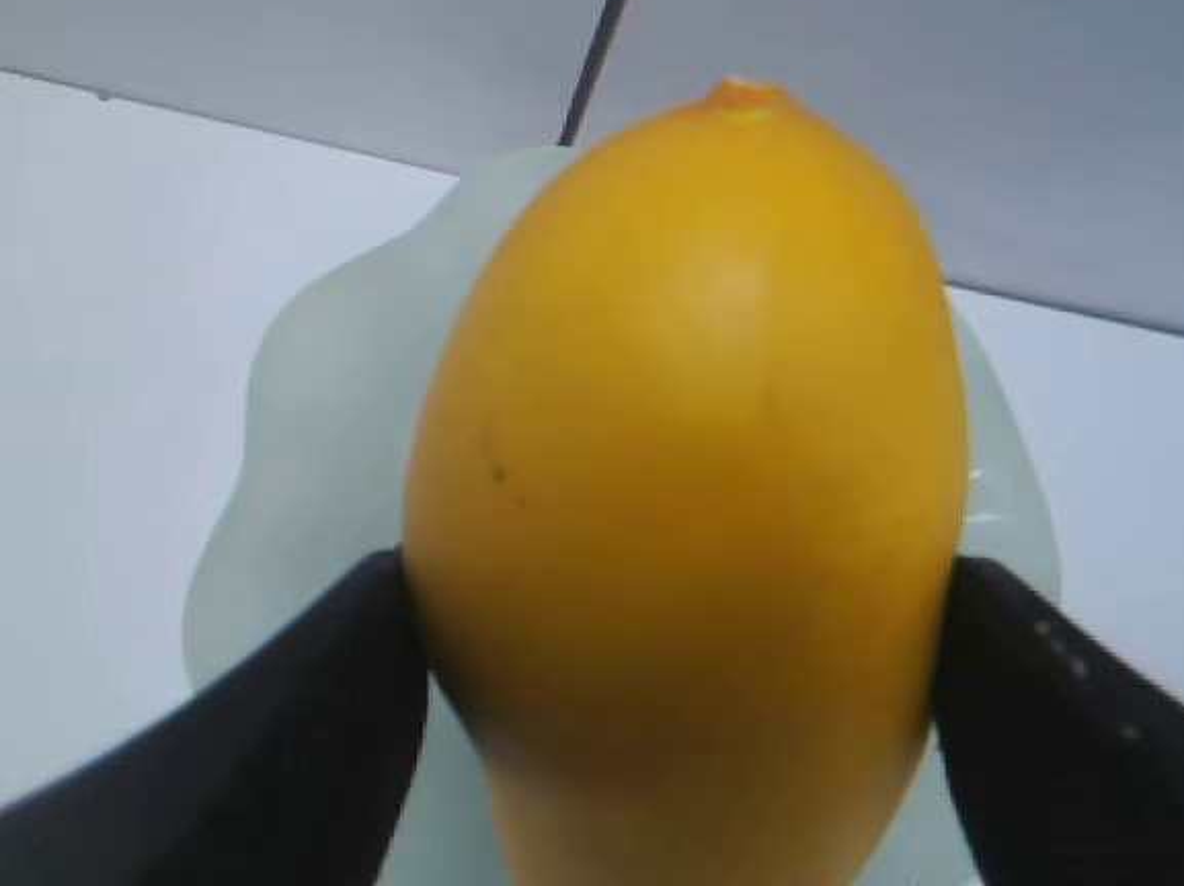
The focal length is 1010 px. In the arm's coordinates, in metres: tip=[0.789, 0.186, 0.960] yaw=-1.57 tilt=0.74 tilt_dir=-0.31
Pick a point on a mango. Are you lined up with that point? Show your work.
Mango: pixel (688, 497)
Spot straight below the gripper: (675, 624)
Gap right in the image ≈ -0.010 m
Gap up in the image ≈ 0.009 m
Image right, in the arm's axes = (cos(yaw), sin(yaw)) = (cos(-1.57), sin(-1.57)) = (0.001, -1.000)
Image up, in the arm's axes = (-sin(yaw), cos(yaw)) = (1.000, 0.001)
Move = gap right × image right + gap up × image up = -0.010 × (0.001, -1.000) + 0.009 × (1.000, 0.001) = (0.009, 0.010) m
Goal = tip + move = (0.789, 0.186) + (0.009, 0.010) = (0.798, 0.196) m
Distance to move = √(0.009² + 0.010²) = 0.013 m
Lined up (within 0.02 m)? 0.013 < 0.02, so yes
